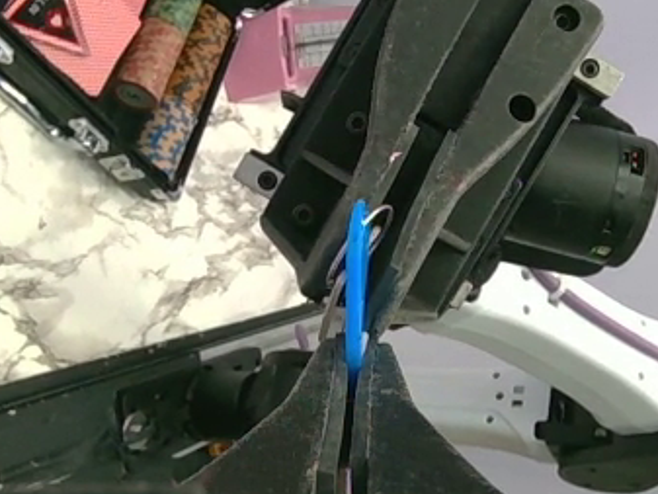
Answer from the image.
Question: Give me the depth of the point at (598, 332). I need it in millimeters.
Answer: 416 mm

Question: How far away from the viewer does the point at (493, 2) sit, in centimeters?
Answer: 21.2 cm

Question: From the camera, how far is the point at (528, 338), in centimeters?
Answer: 40.0 cm

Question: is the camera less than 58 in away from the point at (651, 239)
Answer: yes

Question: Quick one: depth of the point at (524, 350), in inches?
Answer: 16.1 in

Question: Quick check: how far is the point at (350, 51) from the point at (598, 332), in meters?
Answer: 0.264 m

